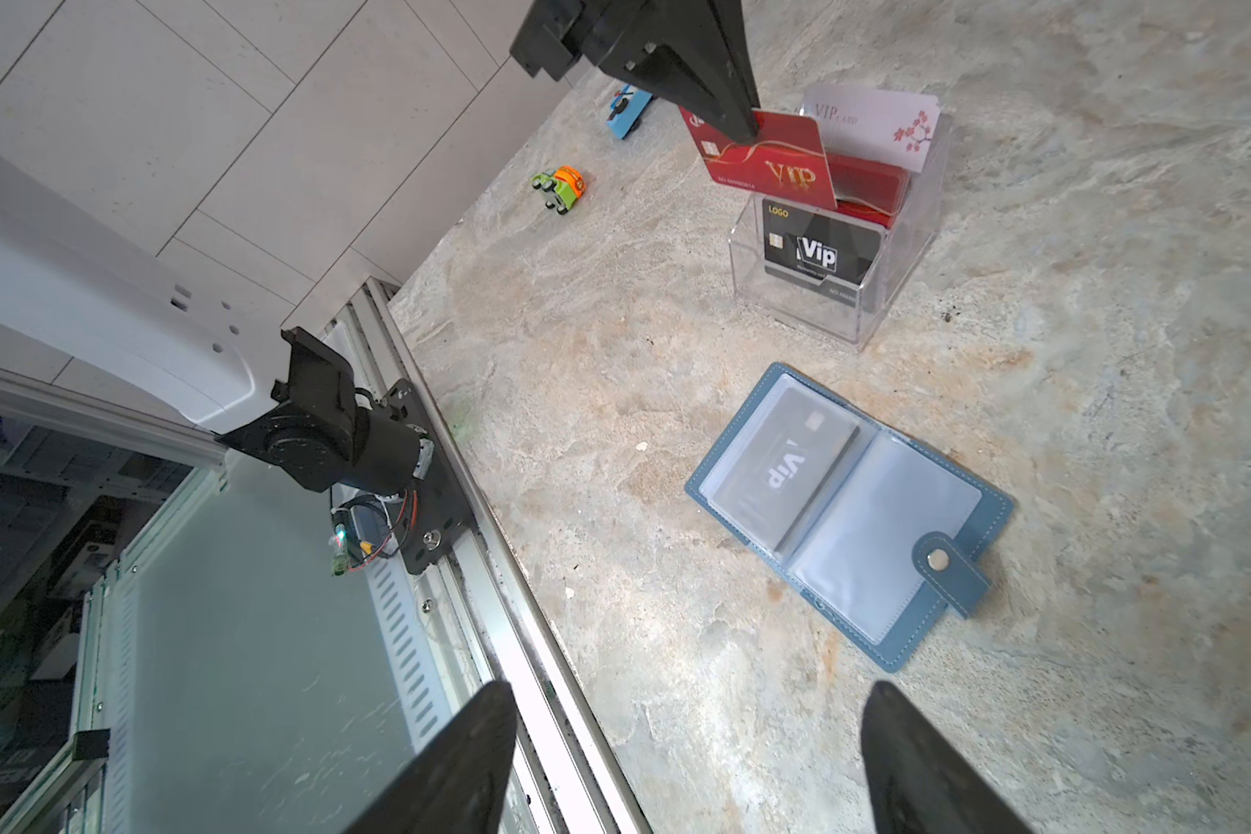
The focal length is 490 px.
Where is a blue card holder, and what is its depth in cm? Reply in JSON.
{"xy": [866, 518], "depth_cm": 27.4}
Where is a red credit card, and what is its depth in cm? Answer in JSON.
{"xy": [778, 167], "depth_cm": 26.1}
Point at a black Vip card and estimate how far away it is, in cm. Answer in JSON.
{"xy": [822, 246], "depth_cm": 31.4}
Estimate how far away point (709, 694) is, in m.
0.291
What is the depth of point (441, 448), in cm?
46.2
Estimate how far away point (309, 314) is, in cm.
63.5
